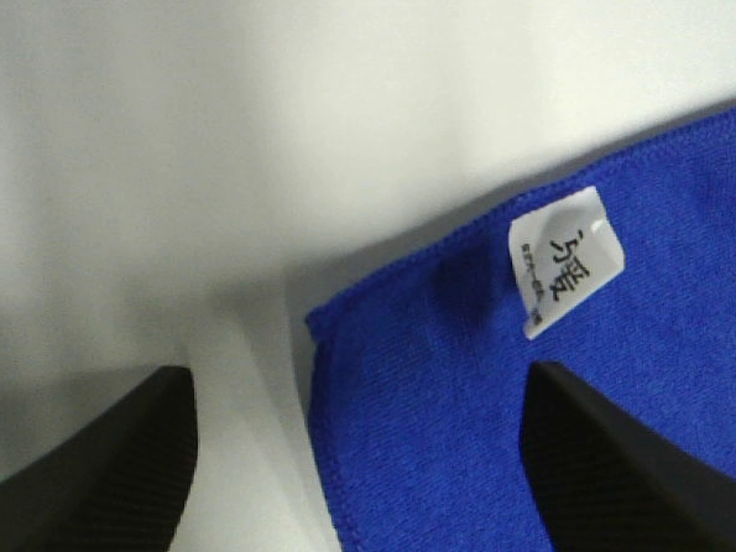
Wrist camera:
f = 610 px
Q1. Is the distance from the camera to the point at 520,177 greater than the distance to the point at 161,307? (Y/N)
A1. Y

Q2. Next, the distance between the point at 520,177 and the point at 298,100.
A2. The distance is about 5.6 centimetres.

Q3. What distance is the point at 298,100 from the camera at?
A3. Roughly 12.0 centimetres from the viewpoint.

